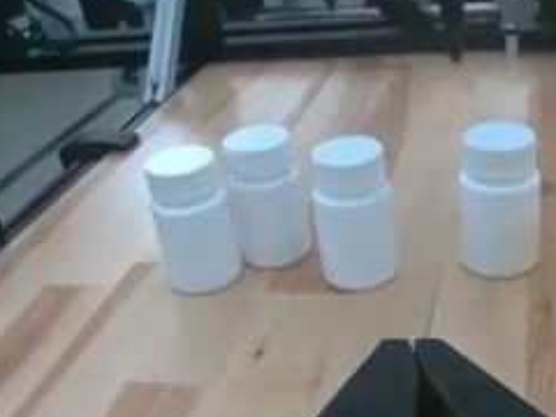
**Does the camera see the point at column 478, row 378 at a greater distance than the point at column 425, row 5?**
no

**what depth is the point at column 489, row 47 at
In millimetres, please.**
704

**Work out how far the point at column 186, row 191 is from the camera's viewpoint. In millimetres, please.**
377

**Estimate the distance that separates the point at column 186, row 191 and the point at column 28, row 357. In millimetres, please.**
112

**Let me know the depth of the point at column 28, row 357. In millimetres, please.**
377

**Is the separation between the point at column 267, row 195 and the camera under 600 millimeters?**
yes

**the depth at the point at column 177, row 339 in millimetres?**
371

**What is the direct line distance between the point at column 478, row 378 and the point at column 425, row 5 in millimetres?**
678

